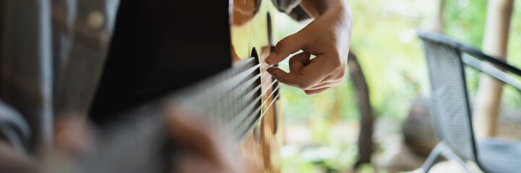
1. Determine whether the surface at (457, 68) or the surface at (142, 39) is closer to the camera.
the surface at (142, 39)
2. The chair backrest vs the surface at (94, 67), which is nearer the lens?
the surface at (94, 67)
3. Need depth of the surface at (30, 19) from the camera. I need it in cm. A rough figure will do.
68 centimeters
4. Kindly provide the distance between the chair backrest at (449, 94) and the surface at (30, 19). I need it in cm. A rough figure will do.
146 centimeters
